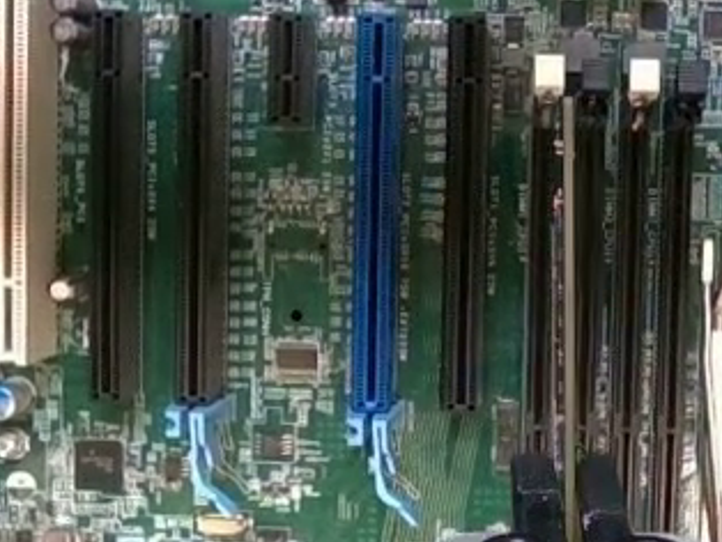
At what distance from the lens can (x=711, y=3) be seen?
0.199 metres

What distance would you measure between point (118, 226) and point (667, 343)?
0.130 m

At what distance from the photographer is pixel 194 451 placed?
0.693 ft

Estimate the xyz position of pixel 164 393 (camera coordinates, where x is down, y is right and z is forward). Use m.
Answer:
(0.029, -0.046, 0.227)

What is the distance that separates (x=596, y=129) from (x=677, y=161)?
20 millimetres

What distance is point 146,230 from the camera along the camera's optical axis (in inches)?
8.78

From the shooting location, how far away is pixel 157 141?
0.726ft

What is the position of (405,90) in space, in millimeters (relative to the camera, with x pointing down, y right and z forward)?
(-43, 11, 212)

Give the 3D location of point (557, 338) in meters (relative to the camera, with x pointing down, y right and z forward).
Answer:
(0.016, 0.046, 0.208)

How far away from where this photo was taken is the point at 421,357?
217mm

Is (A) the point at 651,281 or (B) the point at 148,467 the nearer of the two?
(A) the point at 651,281

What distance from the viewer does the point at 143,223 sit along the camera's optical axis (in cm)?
22.3

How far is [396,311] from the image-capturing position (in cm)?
21.6

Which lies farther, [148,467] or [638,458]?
[148,467]

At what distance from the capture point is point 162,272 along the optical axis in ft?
0.733

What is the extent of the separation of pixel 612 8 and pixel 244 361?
121mm

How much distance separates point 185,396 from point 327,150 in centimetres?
6.5

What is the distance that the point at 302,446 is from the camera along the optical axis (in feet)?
0.732

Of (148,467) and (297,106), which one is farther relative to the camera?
(148,467)

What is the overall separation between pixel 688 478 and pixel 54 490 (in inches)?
6.03

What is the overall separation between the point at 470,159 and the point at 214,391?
8.0 centimetres
